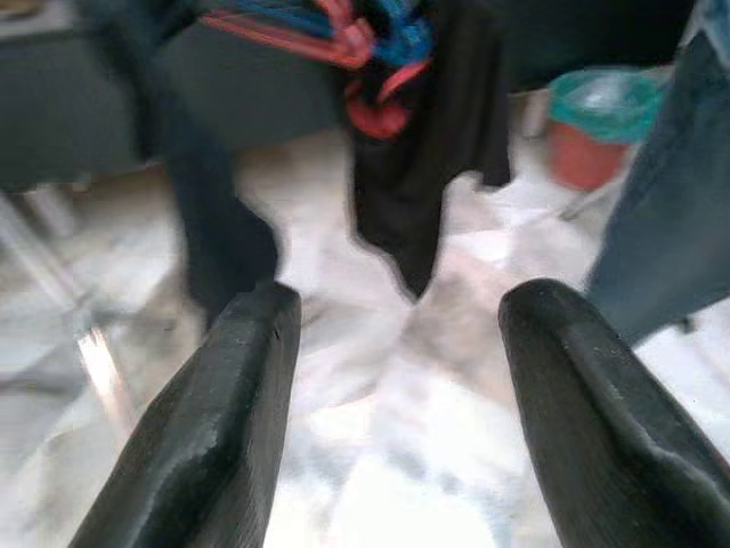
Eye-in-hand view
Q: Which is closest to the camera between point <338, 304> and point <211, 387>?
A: point <211, 387>
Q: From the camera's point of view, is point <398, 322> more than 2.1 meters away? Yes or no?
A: No.
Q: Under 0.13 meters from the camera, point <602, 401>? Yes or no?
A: Yes.
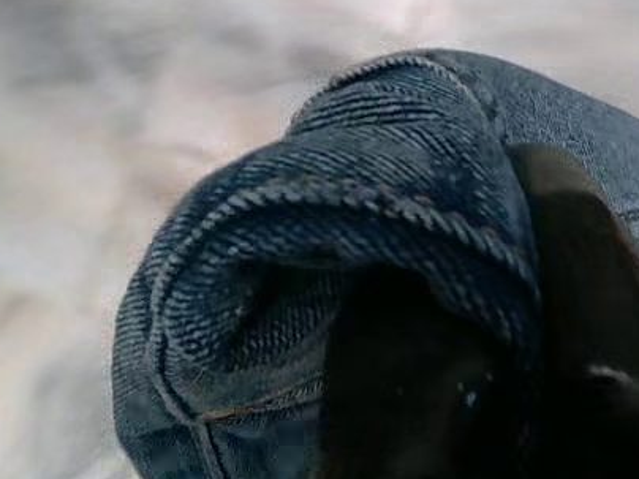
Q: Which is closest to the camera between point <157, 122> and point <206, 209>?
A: point <206, 209>
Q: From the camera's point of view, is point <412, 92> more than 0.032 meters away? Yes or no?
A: Yes.
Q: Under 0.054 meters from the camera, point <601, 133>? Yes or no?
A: No.
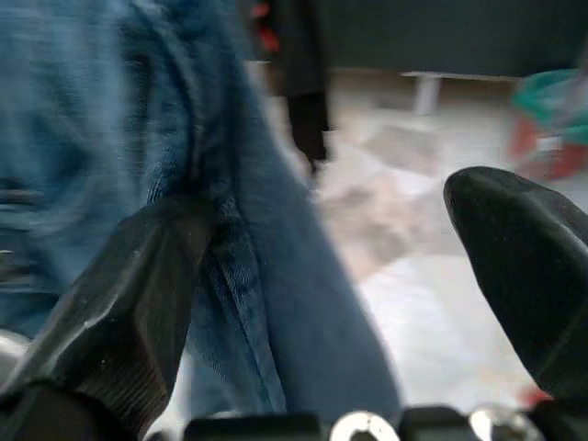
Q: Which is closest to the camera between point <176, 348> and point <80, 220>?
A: point <176, 348>
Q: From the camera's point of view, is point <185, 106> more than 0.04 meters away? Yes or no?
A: Yes.
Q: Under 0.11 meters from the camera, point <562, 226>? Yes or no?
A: Yes.
